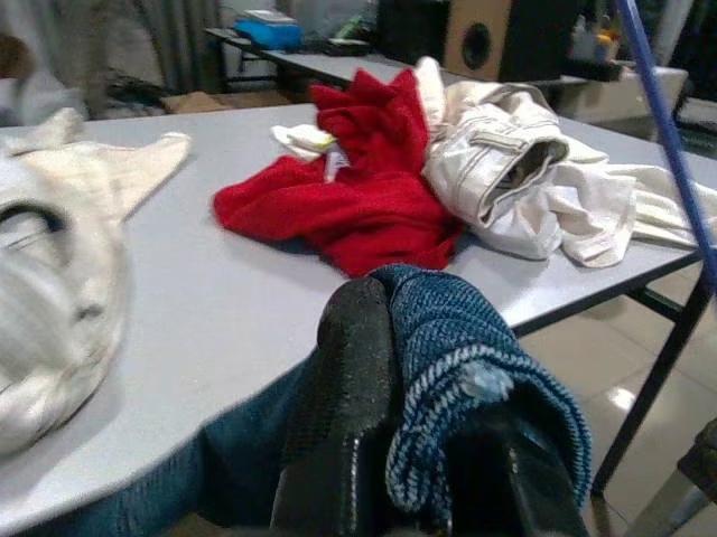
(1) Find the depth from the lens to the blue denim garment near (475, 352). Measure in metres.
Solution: 0.059 metres
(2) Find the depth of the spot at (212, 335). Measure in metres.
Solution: 0.296 metres
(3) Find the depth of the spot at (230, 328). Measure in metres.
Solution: 0.302 metres
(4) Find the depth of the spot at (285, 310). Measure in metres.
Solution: 0.321 metres
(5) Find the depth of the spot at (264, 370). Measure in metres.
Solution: 0.272 metres
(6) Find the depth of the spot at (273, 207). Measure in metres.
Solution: 0.371 metres
